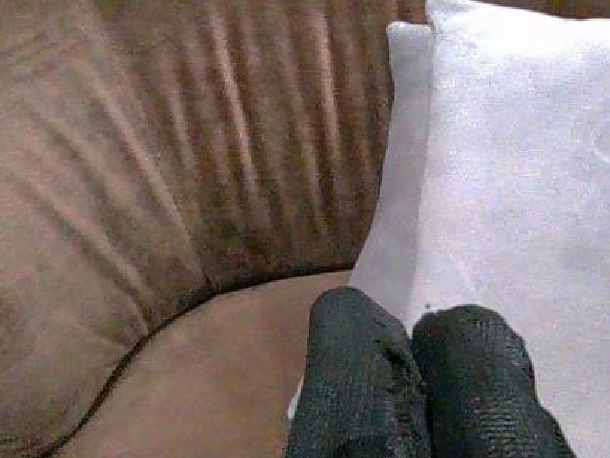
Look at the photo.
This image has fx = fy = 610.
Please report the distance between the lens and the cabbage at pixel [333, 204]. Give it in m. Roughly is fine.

Not in the image.

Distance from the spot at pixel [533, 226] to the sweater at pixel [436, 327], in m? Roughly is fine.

Not in view.

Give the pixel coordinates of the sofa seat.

[155, 428]

